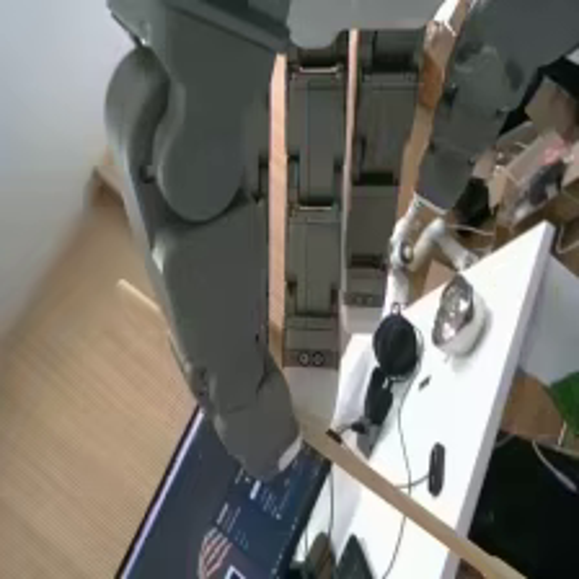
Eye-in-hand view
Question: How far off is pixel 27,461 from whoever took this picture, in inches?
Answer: Around 87.0 in

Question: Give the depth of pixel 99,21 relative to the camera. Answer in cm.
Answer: Around 189.5 cm

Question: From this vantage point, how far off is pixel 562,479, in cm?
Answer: Around 66.2 cm

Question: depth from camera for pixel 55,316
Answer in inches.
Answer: Around 93.0 in

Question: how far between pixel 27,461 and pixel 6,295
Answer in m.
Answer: Around 0.793 m

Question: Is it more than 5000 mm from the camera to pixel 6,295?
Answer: No

